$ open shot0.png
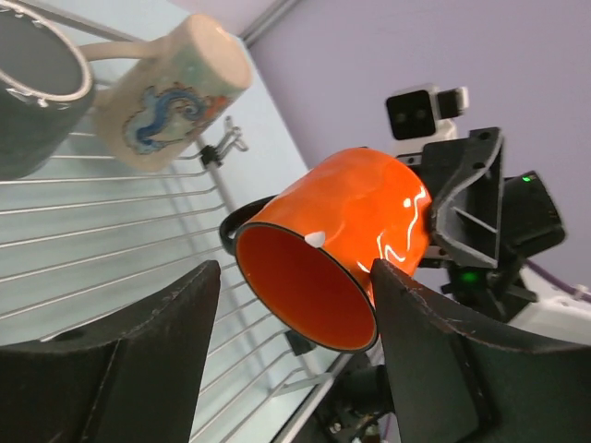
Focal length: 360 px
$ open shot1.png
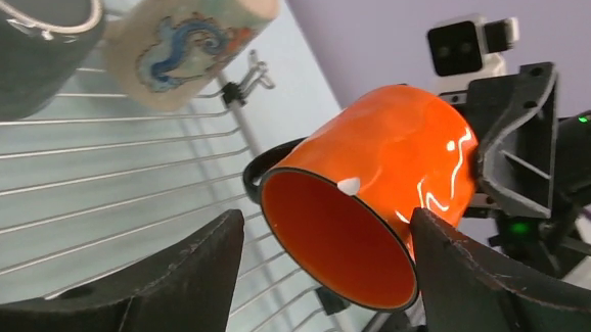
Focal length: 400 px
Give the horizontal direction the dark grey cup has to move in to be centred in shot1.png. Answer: Right.
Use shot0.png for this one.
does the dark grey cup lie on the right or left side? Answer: Left.
